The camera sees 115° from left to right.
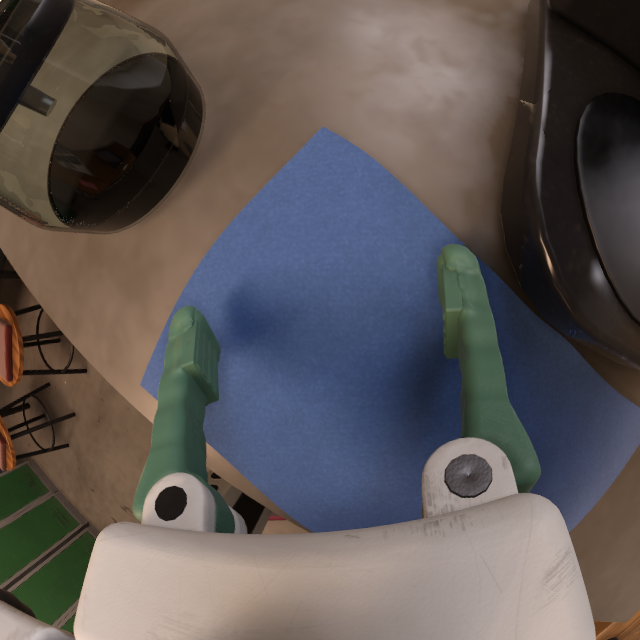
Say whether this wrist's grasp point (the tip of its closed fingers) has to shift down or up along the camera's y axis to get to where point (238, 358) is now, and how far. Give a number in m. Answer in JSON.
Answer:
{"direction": "down", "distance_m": 0.028}

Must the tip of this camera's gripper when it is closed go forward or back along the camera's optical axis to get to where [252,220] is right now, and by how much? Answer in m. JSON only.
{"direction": "forward", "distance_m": 0.020}

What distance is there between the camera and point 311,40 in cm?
14.5

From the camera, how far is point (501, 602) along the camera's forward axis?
0.076 ft

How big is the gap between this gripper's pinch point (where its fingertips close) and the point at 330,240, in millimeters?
35

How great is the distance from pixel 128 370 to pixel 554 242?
0.238 m

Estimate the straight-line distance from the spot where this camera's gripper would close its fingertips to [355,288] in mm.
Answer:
25

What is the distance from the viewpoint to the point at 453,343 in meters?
0.099

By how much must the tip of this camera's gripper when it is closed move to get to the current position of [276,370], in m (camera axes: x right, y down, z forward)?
(-0.022, 0.033, 0.024)

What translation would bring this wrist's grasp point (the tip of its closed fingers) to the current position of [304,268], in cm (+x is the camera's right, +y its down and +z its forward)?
(-0.7, -1.7, 1.9)

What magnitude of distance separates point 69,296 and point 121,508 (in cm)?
175.3

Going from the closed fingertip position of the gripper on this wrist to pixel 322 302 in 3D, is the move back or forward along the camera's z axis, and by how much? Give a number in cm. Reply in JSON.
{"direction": "forward", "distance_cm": 1.9}

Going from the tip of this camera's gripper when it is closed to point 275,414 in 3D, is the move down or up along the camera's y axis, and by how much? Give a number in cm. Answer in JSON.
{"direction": "down", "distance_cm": 5.7}

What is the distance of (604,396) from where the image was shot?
0.439 feet

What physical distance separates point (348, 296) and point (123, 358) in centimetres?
14.5

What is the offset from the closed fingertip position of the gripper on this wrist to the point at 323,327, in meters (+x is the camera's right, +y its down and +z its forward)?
(0.002, 0.011, 0.019)

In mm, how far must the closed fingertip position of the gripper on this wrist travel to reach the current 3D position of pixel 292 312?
25

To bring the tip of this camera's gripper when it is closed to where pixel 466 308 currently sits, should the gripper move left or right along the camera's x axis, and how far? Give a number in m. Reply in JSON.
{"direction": "right", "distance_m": 0.045}

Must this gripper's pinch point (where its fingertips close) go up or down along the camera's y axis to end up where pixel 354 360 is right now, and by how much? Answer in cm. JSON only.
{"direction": "down", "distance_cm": 2.7}

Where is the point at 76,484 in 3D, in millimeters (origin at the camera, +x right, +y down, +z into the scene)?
(-1449, 979, 1326)
